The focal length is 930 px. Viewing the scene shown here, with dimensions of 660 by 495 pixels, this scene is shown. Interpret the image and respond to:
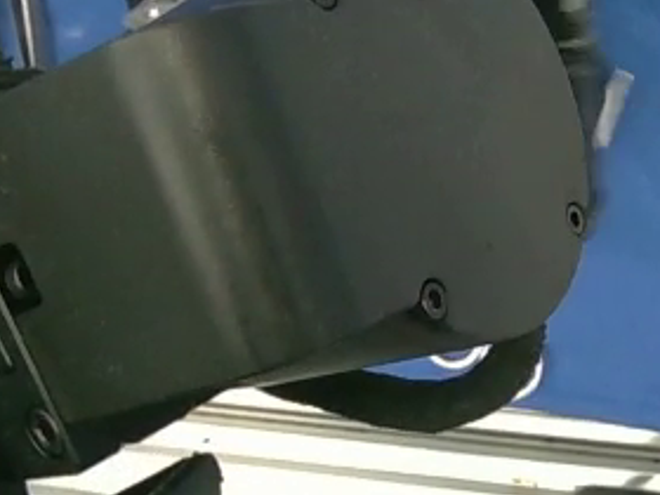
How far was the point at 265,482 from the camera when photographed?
43.1 centimetres

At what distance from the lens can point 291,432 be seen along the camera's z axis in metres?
0.421

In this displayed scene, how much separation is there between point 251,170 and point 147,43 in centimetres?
1.6

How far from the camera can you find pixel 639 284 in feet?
1.152

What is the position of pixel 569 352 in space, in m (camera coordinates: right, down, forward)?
(0.097, 0.042, 0.366)

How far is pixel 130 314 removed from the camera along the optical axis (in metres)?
0.110

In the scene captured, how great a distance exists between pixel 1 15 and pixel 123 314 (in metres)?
0.344

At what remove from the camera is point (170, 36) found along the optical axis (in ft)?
0.329

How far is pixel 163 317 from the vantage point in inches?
4.23

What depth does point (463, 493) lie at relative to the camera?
398 millimetres

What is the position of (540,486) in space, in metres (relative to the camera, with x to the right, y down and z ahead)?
(0.090, 0.103, 0.385)

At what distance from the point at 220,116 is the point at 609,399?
299 mm

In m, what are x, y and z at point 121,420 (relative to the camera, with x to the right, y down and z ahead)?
(-0.027, 0.023, 0.125)

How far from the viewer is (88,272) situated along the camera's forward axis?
113 mm

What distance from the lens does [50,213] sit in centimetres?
11.4

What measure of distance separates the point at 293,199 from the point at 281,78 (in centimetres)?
1.3
